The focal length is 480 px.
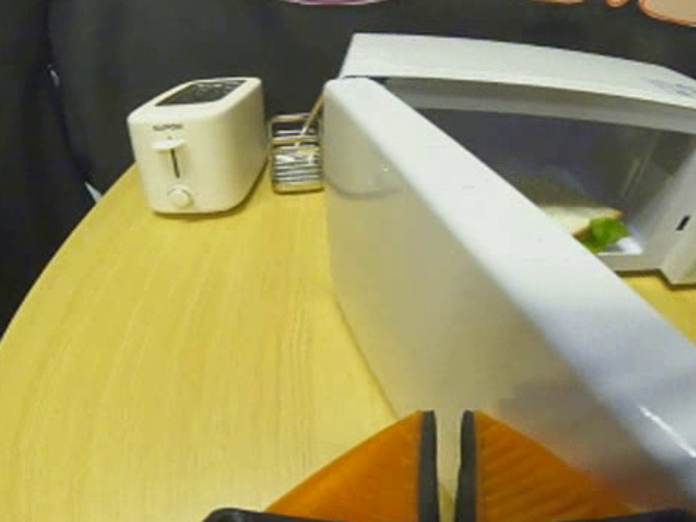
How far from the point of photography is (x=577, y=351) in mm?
107

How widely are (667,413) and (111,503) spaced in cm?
33.4

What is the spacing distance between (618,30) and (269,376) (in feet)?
2.26

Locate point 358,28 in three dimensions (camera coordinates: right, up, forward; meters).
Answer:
(-0.001, 0.372, 0.599)

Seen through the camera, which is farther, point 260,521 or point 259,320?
point 259,320

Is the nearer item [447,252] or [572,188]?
[447,252]

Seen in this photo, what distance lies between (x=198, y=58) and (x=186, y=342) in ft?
1.63

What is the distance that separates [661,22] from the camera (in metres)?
0.51

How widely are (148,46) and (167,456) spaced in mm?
633

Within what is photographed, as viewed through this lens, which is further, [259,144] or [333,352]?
[259,144]

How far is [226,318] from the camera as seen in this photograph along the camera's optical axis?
41.3cm

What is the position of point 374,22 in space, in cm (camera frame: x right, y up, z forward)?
(2.1, 37.9, 58.8)

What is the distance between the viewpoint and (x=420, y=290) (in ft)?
0.65

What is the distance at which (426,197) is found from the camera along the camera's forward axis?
16.9 cm

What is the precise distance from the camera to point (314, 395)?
346 mm

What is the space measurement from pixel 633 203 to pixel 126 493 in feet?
1.78

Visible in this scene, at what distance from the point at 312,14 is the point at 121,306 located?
1.637ft

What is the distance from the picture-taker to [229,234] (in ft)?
1.70

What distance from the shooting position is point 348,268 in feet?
1.06

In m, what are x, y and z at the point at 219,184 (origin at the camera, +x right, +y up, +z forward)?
(-0.150, 0.097, 0.522)

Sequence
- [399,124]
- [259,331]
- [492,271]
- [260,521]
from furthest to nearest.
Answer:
[259,331]
[399,124]
[492,271]
[260,521]

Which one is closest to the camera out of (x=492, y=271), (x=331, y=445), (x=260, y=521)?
(x=260, y=521)

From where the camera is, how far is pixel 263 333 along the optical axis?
0.40m
